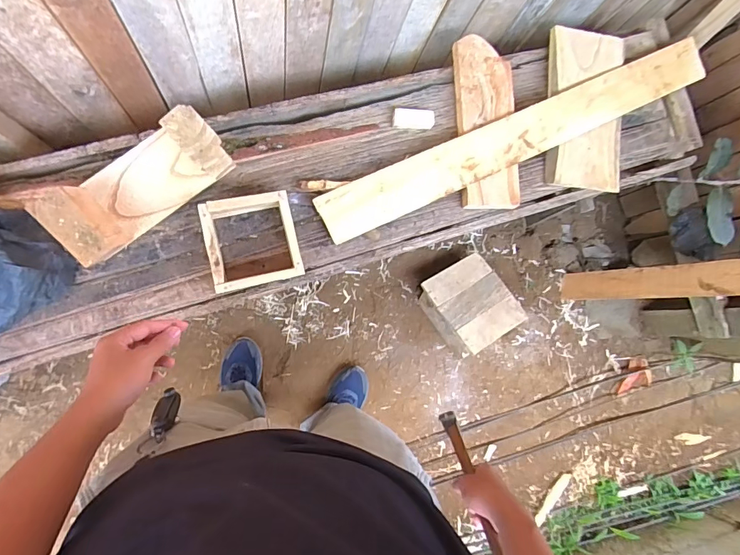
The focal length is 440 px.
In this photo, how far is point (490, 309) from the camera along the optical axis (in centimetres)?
133.8

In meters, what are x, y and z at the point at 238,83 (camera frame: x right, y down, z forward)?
(-0.276, -0.407, 0.914)

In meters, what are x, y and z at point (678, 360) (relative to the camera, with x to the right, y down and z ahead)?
(1.082, 0.291, 1.529)

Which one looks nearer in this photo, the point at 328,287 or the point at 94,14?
the point at 94,14

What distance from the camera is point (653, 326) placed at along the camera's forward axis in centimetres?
154.3

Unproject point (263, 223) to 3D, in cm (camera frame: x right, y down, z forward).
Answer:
(-19.9, -10.1, 81.3)

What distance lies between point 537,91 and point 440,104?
0.734 ft

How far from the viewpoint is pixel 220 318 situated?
4.368 ft

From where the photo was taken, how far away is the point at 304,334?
1370 millimetres

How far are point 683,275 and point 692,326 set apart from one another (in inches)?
12.18

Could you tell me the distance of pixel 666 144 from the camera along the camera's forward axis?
100.4 cm

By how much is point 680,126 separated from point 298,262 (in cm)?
93.1

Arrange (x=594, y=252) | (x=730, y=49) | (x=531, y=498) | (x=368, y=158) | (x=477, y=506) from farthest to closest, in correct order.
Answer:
(x=594, y=252), (x=531, y=498), (x=730, y=49), (x=368, y=158), (x=477, y=506)

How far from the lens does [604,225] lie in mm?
1703

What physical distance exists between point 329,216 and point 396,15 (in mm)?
416

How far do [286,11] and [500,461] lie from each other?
1.412m

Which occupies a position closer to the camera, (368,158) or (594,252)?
(368,158)

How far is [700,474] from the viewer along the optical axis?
1.582 meters

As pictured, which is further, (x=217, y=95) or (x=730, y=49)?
(x=730, y=49)

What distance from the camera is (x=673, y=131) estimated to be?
1007 mm

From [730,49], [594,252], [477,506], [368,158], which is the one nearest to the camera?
[477,506]

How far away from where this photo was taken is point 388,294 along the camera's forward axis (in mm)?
1436

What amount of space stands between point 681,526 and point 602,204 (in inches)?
45.28
